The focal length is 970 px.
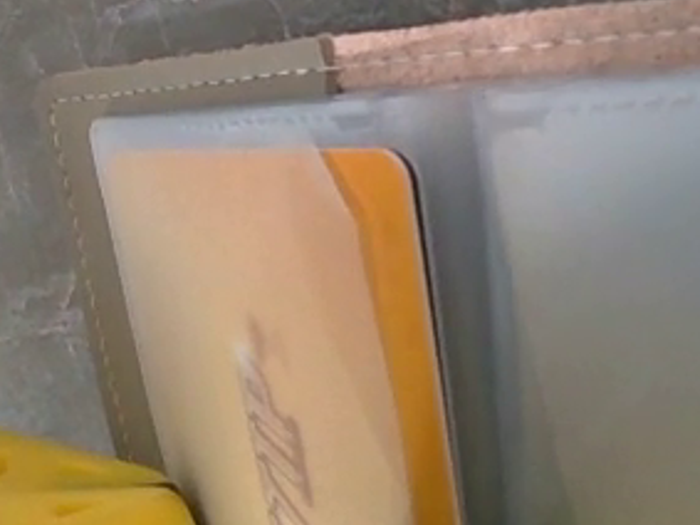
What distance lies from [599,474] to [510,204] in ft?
0.084

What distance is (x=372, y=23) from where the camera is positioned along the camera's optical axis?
0.100m

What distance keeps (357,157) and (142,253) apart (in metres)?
0.049

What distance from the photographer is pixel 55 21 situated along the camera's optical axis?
149 millimetres

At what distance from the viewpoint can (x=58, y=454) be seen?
13.6 centimetres

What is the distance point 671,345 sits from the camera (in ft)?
0.253

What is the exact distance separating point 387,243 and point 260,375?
0.029m

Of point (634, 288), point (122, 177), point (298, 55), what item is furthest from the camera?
point (122, 177)

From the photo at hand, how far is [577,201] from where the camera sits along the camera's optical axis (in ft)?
0.267

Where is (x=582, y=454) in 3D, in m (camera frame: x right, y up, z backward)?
(0.021, -0.017, -0.087)

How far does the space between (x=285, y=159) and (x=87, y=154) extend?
0.163ft

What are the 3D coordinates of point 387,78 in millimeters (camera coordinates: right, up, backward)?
(4, 19, -100)

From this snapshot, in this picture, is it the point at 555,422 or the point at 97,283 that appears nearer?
the point at 555,422

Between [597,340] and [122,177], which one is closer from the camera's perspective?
[597,340]

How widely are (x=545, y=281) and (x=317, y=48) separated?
3.9 centimetres

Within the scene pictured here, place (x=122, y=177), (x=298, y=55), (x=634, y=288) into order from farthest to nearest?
1. (x=122, y=177)
2. (x=298, y=55)
3. (x=634, y=288)

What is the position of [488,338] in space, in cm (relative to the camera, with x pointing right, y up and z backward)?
(1.3, -0.7, -9.2)

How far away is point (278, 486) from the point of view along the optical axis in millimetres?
118

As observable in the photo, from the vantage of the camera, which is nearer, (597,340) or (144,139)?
(597,340)

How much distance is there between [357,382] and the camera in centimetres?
10.3

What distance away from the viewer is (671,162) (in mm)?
74

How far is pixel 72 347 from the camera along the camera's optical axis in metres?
0.168

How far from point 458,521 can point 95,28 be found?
87mm
